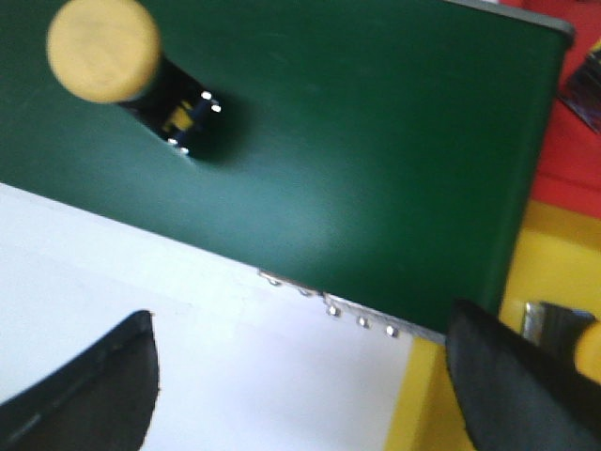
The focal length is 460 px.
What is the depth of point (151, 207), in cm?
22.5
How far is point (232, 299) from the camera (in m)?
0.289
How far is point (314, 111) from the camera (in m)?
0.224
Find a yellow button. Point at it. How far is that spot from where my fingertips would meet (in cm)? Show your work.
Where the fingertips would meet: pixel (309, 341), depth: about 11.7 cm
Yellow button: pixel (103, 44), depth: about 13.8 cm
Forward = object depth - fingertip depth = 13.8 - 11.7 = 2.1 cm
Right of the fingertips: about -6.0 cm
Down from the fingertips: about -8.2 cm
Straight-line distance = sqrt(forward^2 + right^2 + down^2) = sqrt(2.1^2 + (-6.0)^2 + (-8.2)^2) = 10.4 cm
